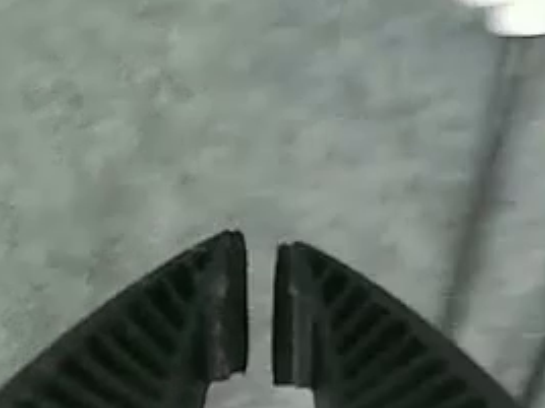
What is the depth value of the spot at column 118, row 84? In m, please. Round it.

Depth: 0.18 metres.

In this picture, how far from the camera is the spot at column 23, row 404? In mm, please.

That's 96 millimetres.

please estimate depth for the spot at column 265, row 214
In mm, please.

I'd say 195 millimetres.

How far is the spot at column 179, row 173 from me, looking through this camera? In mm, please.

About 191 millimetres from the camera.

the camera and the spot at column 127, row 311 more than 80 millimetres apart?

Yep.

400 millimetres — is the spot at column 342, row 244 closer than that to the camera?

Yep.

